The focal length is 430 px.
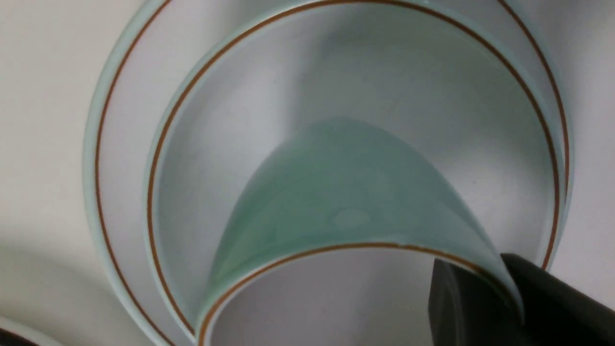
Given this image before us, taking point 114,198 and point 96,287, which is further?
point 96,287

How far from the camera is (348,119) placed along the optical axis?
0.168 meters

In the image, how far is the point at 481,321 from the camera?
0.087 m

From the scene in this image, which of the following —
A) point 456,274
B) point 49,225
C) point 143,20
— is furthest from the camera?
point 49,225

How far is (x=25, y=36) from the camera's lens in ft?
0.547

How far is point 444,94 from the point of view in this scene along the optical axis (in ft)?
0.553

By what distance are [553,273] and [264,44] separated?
0.152 metres

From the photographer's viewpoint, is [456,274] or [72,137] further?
[72,137]

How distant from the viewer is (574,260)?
0.611 feet

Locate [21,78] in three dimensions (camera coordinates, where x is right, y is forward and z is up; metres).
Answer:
(-0.110, 0.169, 0.036)

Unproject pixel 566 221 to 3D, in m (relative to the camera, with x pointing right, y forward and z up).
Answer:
(0.108, 0.183, -0.020)

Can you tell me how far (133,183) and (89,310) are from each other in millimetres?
66

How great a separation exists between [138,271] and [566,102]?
179 mm

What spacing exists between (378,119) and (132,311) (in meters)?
0.119

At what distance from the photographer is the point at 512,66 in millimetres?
165

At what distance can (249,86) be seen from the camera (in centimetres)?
16.4

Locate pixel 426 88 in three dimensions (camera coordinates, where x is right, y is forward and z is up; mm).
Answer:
(46, 168, 32)

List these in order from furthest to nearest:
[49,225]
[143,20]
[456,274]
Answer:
[49,225]
[143,20]
[456,274]

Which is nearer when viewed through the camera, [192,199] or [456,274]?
[456,274]

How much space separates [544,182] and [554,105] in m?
0.030

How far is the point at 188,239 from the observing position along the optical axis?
0.552 feet

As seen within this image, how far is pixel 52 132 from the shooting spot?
0.173m

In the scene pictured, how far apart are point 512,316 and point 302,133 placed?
99mm
